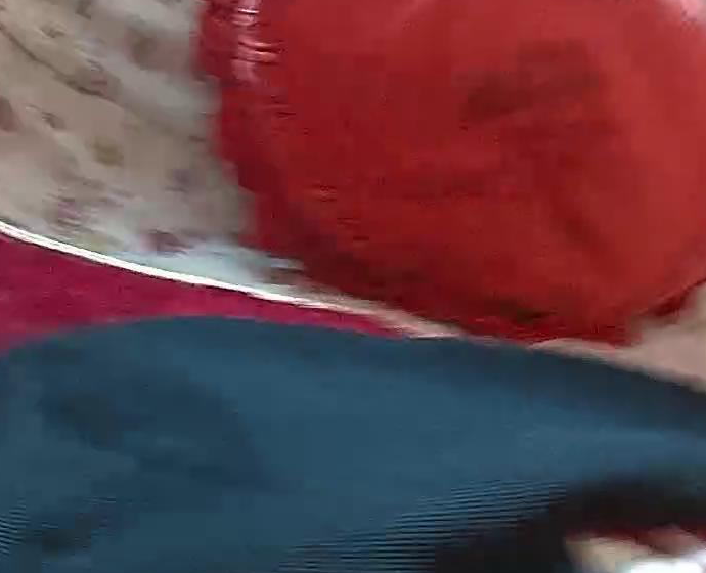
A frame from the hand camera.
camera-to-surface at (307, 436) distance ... 22.5 cm
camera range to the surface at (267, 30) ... 36.2 cm
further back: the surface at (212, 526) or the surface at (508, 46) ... the surface at (508, 46)
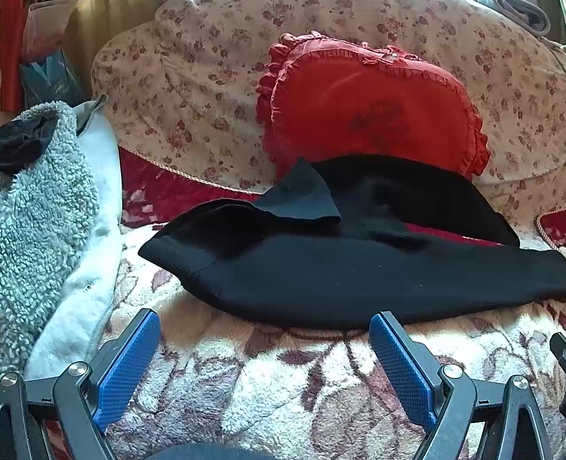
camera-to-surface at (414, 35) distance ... 45.3 cm
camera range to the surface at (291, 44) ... 41.7 cm
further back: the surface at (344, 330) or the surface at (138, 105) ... the surface at (138, 105)
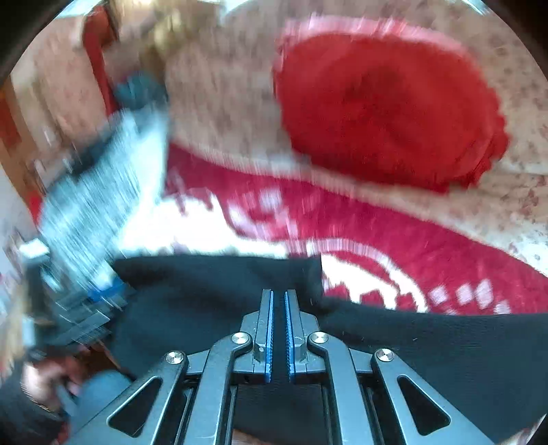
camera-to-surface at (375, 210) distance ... 21.5 cm
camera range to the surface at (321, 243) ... 20.0 cm
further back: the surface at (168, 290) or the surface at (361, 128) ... the surface at (361, 128)
